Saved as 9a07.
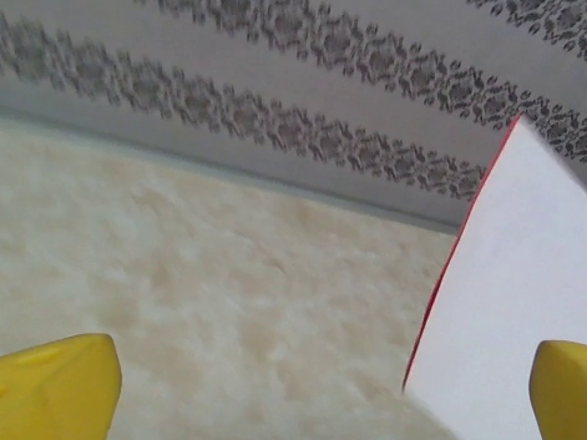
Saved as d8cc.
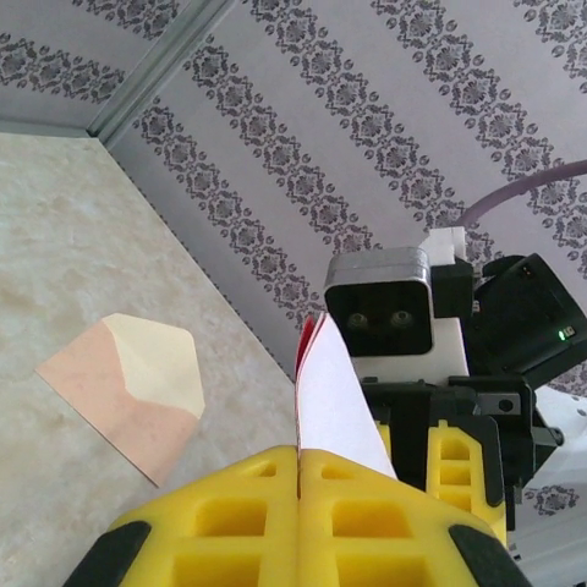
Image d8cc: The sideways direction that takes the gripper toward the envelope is left.
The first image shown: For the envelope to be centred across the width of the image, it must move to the left.
